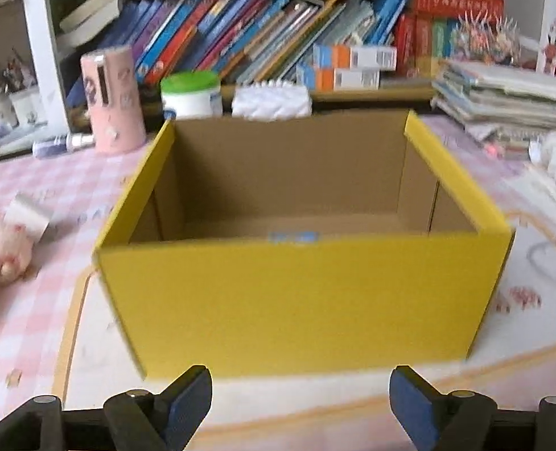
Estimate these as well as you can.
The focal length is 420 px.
Prompt: What depth would a depth sensor at the camera report for the surface at column 23, row 96 (cm)? No need to be exact.
Response: 77

Prompt: Verify: the surface at column 202, row 244 has smaller depth from the camera than the surface at column 48, row 85.
Response: yep

Prompt: Estimate the camera's range to the surface at column 66, row 8. [cm] No need to be exact.
Response: 64

Prompt: Let me know the depth of the surface at column 296, row 47. [cm] No need to be exact.
Response: 73

